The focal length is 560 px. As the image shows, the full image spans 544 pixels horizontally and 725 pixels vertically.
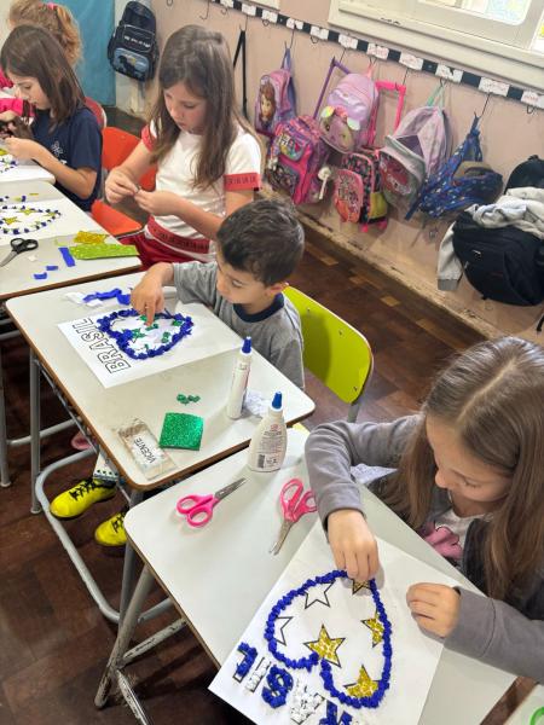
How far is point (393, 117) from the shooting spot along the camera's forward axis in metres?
2.96

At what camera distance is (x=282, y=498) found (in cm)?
96

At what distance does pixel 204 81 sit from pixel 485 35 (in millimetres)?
1653

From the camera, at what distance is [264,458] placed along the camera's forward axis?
100cm

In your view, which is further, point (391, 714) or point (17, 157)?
point (17, 157)

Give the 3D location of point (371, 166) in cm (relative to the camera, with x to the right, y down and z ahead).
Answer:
(52, -103, 293)

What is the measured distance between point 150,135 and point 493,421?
1.53 meters

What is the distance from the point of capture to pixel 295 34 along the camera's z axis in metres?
3.31

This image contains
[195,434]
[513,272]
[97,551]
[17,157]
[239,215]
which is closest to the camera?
[195,434]

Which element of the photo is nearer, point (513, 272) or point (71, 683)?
point (71, 683)

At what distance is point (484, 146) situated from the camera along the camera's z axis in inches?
104

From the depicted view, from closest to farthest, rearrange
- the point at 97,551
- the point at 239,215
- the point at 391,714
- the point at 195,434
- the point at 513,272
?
the point at 391,714, the point at 195,434, the point at 239,215, the point at 97,551, the point at 513,272

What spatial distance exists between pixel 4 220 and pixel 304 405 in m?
1.09

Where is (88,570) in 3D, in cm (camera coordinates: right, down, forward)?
(-49, 56, 150)

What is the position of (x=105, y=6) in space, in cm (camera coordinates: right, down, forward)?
(-129, -276, 434)

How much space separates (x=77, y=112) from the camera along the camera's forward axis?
81.3 inches

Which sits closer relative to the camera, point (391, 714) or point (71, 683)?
point (391, 714)

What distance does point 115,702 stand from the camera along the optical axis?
126 centimetres

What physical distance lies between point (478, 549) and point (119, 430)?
670mm

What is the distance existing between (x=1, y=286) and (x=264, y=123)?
2.56 metres

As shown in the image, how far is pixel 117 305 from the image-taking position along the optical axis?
138cm

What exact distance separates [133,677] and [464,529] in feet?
2.86

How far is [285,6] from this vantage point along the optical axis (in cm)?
329
